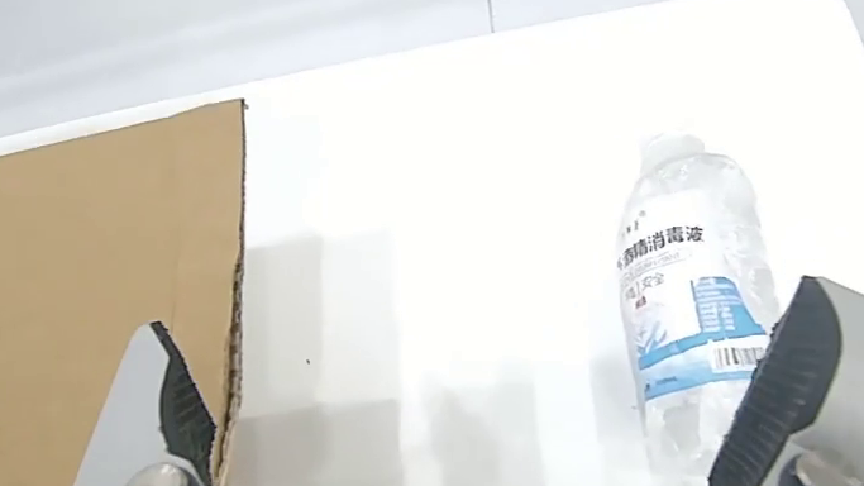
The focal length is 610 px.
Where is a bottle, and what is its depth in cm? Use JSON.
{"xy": [688, 294], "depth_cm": 25.5}
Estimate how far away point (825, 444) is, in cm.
8.2
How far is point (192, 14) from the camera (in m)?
1.348
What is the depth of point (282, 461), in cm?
32.8
